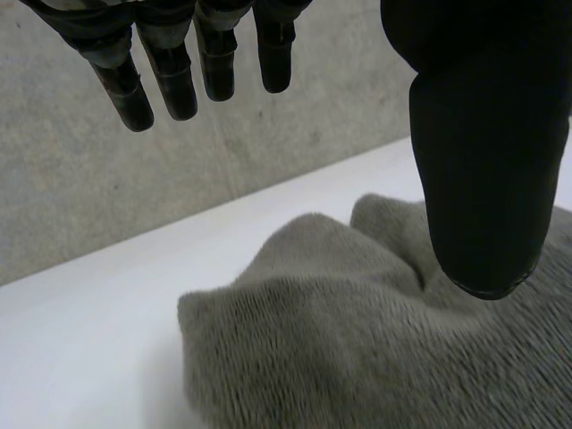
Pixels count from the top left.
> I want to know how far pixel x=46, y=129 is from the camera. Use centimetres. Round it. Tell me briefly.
In this image, the depth of pixel x=46, y=129 is roughly 58 centimetres.
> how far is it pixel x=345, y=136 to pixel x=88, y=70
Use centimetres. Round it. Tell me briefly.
A straight line from pixel x=345, y=136 to pixel x=88, y=70 would be 53 centimetres long.
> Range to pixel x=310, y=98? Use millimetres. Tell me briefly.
Seen from the camera, pixel x=310, y=98 lies at a depth of 764 millimetres.
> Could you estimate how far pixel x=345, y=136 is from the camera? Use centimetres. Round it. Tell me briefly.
The estimated depth of pixel x=345, y=136 from the camera is 82 centimetres.
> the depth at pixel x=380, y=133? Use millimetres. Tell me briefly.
Pixel x=380, y=133 appears at a camera distance of 863 millimetres.
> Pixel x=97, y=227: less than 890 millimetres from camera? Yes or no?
yes
